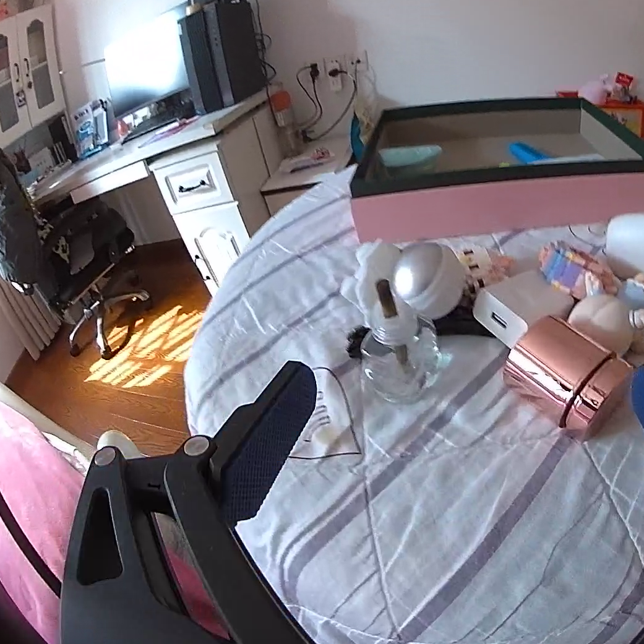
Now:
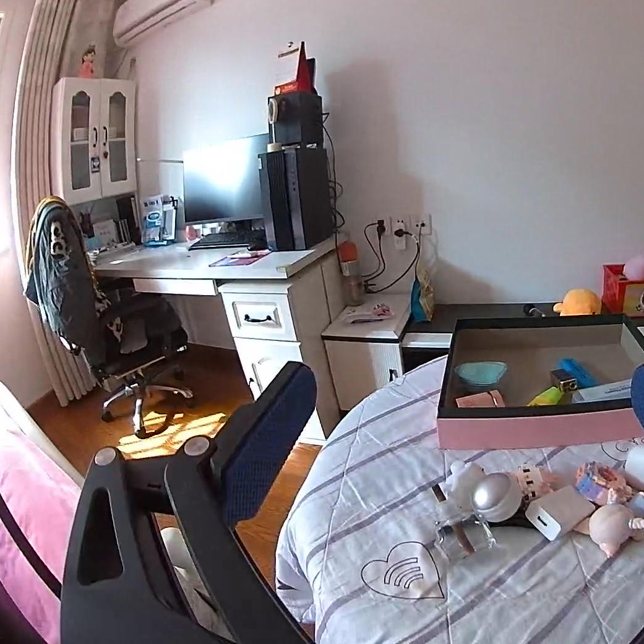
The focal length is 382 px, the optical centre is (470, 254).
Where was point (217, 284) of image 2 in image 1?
[148, 163]
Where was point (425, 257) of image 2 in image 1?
[364, 93]
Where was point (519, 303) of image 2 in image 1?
hidden
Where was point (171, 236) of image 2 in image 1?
[104, 139]
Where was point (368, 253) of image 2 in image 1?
[303, 99]
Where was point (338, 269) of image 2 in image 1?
[272, 120]
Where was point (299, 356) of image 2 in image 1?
[239, 218]
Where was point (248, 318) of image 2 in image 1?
[182, 189]
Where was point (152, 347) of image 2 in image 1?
[100, 257]
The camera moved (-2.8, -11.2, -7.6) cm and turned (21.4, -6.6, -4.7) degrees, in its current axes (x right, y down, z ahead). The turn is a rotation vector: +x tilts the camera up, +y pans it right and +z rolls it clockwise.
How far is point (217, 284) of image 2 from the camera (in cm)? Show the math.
Match in image 1: (148, 163)
Lens distortion: too large to triangulate
Depth: about 111.4 cm
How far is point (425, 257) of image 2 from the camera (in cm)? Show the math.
Match in image 1: (364, 93)
Lens distortion: too large to triangulate
Depth: about 161.0 cm
